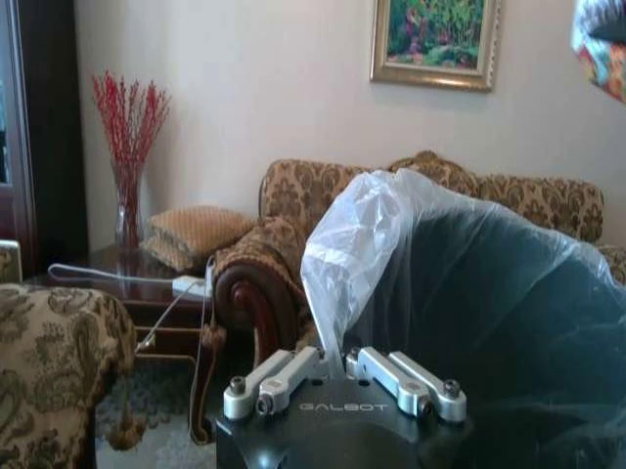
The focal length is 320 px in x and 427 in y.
**Question:** Need the closer of the spot at pixel 90,415 and the patterned gold-brown fabric sofa at 548,210 to the camera.
**Answer:** The spot at pixel 90,415.

**Question:** Does the camera see the spot at pixel 218,292 from a shorter distance than the spot at pixel 567,191? (yes/no)
**Answer:** Yes.

**Question:** Looking at this photo, what's the depth of the spot at pixel 321,96? I need it in metres.
**Answer:** Approx. 2.04 metres.

**Question:** What's the distance from my viewpoint to the spot at pixel 541,136? I need it in metres.
**Answer:** Approx. 2.15 metres.

**Question:** Is the spot at pixel 248,182 more distant from the camera than 2.7 metres? (yes/no)
**Answer:** No.

**Question:** please estimate depth for the spot at pixel 164,180
I need it in metres.
**Answer:** Approx. 2.04 metres.

**Question:** Tell me the distance between the patterned gold-brown fabric sofa at 548,210 and the spot at pixel 164,180. I need it in metres.
**Answer:** Approx. 2.36 metres.

